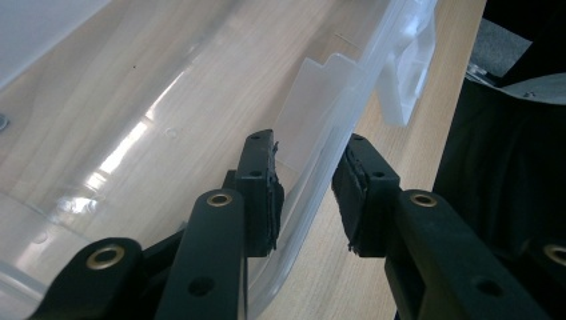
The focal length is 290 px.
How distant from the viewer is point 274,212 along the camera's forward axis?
0.273 ft

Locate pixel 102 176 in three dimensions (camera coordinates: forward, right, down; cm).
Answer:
(16.0, -10.0, 0.9)

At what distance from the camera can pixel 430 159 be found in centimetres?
21.4

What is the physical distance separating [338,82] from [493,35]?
1.640 meters

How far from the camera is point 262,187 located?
79 mm

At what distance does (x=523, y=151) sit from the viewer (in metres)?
0.260

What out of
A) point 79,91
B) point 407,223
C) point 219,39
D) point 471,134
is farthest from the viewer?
point 471,134

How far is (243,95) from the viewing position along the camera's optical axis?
196 millimetres

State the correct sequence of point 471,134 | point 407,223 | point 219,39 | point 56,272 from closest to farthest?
point 407,223, point 56,272, point 219,39, point 471,134

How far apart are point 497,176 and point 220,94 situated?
243mm

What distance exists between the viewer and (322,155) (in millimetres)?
87

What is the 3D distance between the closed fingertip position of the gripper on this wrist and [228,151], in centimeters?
8.2

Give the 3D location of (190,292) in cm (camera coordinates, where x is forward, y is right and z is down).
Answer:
(5.0, -1.6, 2.3)

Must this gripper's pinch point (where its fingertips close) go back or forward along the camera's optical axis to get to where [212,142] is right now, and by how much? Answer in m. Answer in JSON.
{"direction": "forward", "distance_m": 0.073}

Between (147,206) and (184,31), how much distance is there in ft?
0.406

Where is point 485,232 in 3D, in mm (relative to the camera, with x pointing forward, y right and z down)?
(227, 160, 57)

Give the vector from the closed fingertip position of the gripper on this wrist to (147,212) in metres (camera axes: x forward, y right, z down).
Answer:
(0.051, -0.079, 0.033)

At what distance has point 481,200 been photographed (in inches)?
9.59

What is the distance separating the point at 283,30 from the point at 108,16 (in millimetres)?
121

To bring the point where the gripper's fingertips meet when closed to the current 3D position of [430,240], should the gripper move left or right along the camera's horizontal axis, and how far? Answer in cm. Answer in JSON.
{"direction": "right", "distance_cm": 2.6}

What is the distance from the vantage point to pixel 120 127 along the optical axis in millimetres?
171

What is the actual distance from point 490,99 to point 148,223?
0.373 meters

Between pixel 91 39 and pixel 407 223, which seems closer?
pixel 407 223

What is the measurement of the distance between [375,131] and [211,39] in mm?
135

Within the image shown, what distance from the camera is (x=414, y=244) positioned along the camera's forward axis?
64 mm

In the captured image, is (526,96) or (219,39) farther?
(526,96)

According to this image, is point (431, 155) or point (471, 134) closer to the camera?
point (431, 155)
